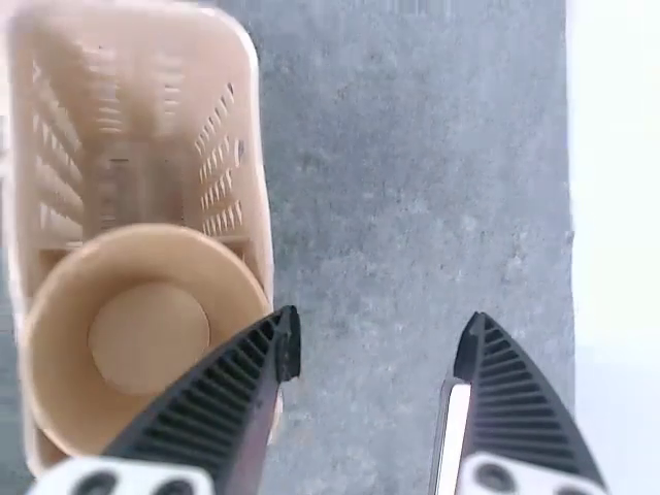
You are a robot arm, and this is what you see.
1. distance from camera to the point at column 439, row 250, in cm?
37.8 centimeters
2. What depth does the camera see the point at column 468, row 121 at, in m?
0.394 meters
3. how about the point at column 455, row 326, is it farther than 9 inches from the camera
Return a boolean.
true
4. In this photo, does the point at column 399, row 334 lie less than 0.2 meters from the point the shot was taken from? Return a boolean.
false
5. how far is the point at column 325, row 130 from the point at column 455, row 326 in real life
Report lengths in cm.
18.8 centimeters
